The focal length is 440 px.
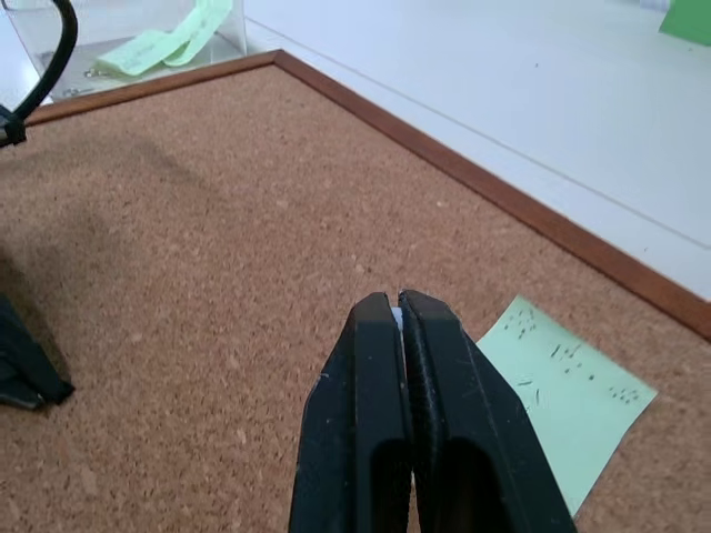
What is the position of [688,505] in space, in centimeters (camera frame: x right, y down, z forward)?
(9.2, 6.6, 11.9)

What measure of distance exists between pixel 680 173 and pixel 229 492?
275 millimetres

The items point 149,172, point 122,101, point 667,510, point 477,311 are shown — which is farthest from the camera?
point 122,101

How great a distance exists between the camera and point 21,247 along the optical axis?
176 mm

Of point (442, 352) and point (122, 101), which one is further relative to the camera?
point (122, 101)

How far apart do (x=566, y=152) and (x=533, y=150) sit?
0.018 m

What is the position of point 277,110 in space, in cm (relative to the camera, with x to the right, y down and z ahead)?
(-4.4, -9.5, 26.6)

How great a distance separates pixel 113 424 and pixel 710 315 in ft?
0.692

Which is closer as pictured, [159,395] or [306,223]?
[159,395]

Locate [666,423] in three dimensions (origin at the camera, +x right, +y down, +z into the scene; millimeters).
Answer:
(99, 49, 135)

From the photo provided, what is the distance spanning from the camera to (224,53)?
340mm

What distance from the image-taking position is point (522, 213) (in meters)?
0.202

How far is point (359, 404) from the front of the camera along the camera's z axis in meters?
0.063

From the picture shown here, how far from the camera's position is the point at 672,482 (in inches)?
4.83

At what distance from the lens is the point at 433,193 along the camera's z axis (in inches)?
8.38

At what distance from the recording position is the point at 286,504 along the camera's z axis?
0.376 feet

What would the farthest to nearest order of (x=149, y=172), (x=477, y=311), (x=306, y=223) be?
1. (x=149, y=172)
2. (x=306, y=223)
3. (x=477, y=311)

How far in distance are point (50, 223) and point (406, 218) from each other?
0.155m

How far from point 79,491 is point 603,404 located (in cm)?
15.4

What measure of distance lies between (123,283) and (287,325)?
0.216 ft

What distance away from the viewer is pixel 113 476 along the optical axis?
117mm

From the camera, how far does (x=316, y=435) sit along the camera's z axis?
0.061m

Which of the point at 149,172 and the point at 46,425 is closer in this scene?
the point at 46,425
